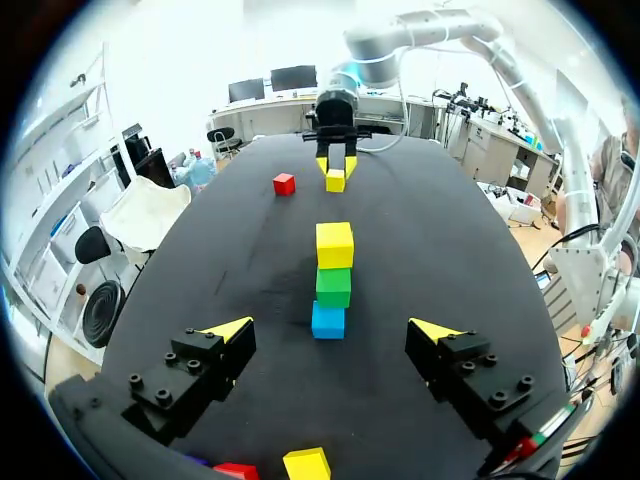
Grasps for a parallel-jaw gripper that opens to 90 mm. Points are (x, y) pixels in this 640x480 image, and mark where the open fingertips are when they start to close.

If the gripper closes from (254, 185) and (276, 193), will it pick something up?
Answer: No

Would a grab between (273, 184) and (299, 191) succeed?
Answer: Yes

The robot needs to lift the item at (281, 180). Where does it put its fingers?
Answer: [[271, 184], [301, 191]]

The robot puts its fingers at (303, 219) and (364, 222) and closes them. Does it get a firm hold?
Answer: No

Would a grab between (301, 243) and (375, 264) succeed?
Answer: Yes

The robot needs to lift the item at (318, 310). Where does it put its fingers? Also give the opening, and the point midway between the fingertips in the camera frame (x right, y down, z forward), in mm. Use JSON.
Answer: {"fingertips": [[295, 270], [373, 280]], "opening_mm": 73, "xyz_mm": [4, 29, 190]}

